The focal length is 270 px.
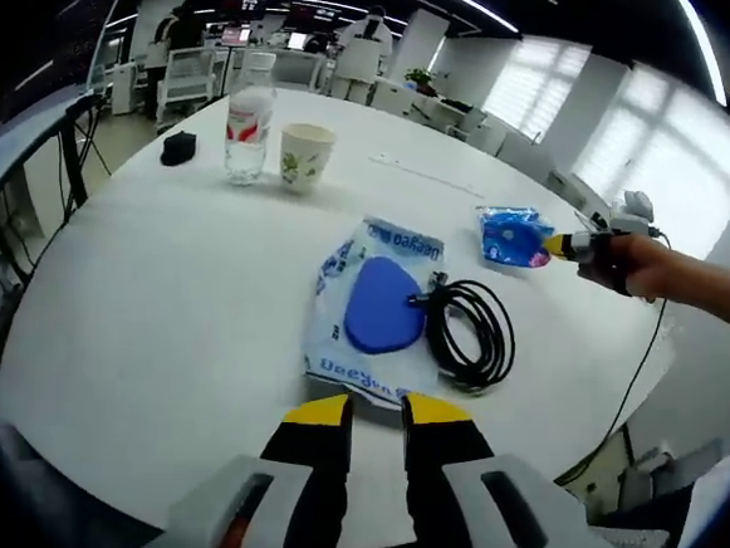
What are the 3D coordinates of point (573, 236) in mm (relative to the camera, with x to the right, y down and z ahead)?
(296, -55, 290)

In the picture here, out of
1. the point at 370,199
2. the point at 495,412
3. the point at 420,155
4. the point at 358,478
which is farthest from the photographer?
the point at 420,155

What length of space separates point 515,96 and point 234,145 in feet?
14.964

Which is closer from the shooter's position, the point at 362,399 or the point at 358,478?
the point at 358,478

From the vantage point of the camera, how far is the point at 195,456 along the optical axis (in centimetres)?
11.7

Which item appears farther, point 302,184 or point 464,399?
point 302,184

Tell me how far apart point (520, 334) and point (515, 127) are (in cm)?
409.3

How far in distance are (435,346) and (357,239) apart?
142 mm

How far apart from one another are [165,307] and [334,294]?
15.8 centimetres

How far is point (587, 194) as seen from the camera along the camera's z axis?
1.934 metres

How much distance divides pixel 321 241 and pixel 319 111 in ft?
1.987

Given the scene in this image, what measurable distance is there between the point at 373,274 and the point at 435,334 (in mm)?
87

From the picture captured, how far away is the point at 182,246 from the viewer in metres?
0.225

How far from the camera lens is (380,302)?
24.6 centimetres

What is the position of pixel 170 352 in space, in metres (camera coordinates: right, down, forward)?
(-0.151, 0.059, 0.158)

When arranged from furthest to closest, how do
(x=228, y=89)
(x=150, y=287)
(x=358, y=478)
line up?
(x=228, y=89) → (x=150, y=287) → (x=358, y=478)

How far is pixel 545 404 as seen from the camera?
0.228 meters

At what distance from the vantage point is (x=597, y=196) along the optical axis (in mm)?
1815

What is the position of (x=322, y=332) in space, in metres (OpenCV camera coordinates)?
(-0.034, 0.046, 0.203)

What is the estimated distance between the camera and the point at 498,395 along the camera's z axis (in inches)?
8.73

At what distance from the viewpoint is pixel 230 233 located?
258 millimetres

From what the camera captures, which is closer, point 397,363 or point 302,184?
point 397,363

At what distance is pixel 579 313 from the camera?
1.281ft
